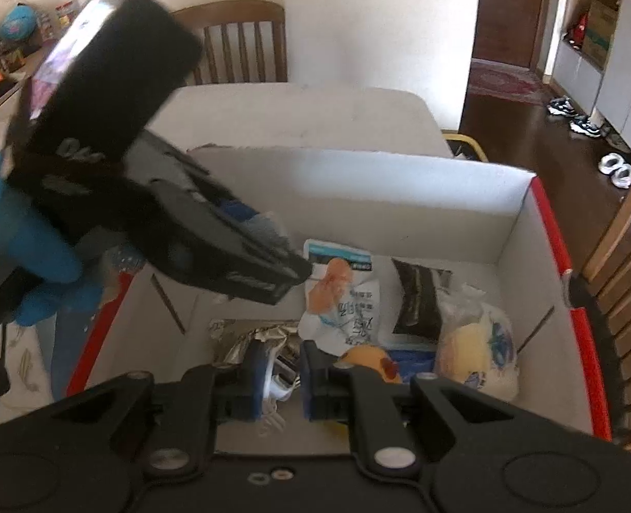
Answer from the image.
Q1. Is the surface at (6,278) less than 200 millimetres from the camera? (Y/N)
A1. Y

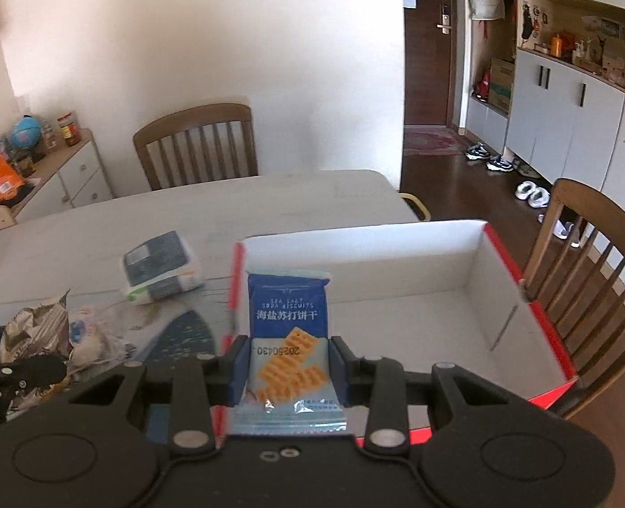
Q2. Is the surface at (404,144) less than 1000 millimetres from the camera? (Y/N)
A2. N

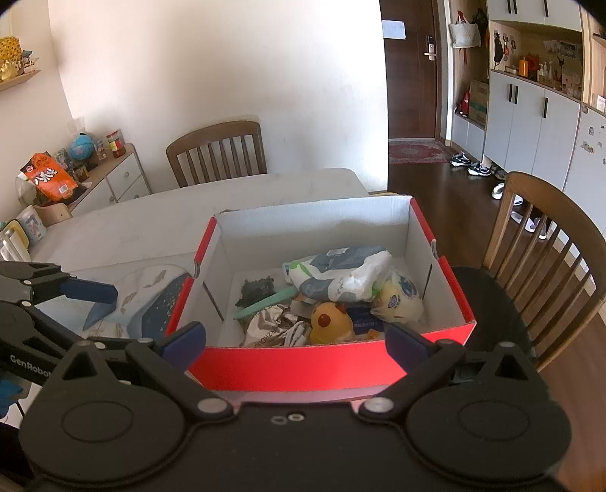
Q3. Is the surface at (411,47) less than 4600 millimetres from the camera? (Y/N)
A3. Y

